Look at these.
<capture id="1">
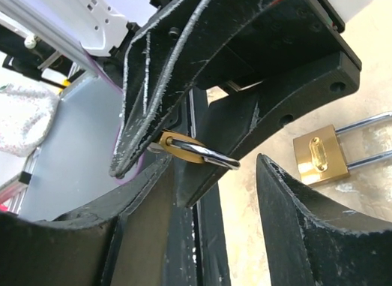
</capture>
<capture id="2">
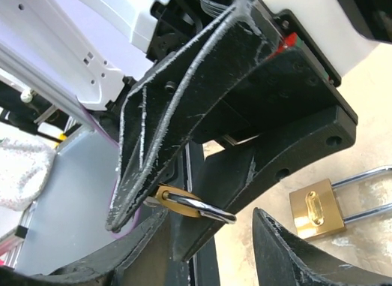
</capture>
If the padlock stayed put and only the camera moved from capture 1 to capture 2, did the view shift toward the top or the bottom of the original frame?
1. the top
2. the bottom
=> 1. the top
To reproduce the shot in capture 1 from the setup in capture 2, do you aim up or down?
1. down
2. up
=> 1. down
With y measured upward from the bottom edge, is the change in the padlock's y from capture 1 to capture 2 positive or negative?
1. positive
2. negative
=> 2. negative
